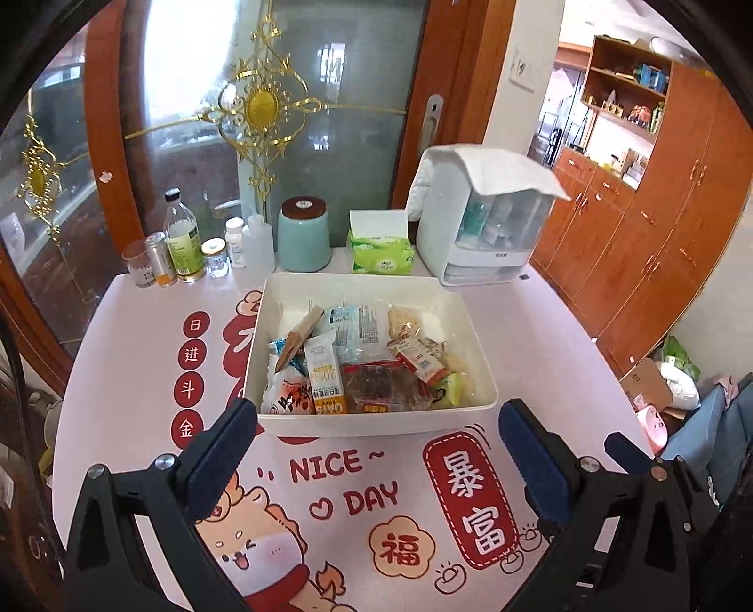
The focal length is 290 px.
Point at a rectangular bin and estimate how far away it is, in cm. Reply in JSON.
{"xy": [377, 422], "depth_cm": 32.5}
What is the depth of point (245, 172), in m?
0.50
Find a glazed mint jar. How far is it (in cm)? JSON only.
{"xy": [305, 233], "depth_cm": 52.2}
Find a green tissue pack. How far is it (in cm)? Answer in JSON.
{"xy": [380, 254], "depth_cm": 57.7}
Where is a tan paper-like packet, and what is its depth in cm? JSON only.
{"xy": [301, 334], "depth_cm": 34.5}
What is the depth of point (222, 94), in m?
0.36
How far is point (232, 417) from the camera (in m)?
0.09
